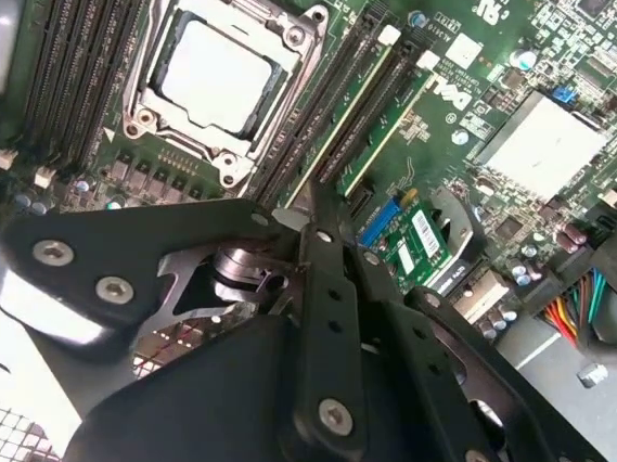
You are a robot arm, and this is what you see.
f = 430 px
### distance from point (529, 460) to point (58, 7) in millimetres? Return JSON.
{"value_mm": 238}

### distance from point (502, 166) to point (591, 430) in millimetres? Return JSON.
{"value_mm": 140}

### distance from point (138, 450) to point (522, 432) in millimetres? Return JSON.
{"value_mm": 80}

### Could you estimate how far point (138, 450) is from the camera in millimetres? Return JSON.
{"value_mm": 55}

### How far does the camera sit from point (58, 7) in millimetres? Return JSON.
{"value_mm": 187}

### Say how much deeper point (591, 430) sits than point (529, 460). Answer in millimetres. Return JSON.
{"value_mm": 132}

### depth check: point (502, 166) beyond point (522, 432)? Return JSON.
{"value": true}

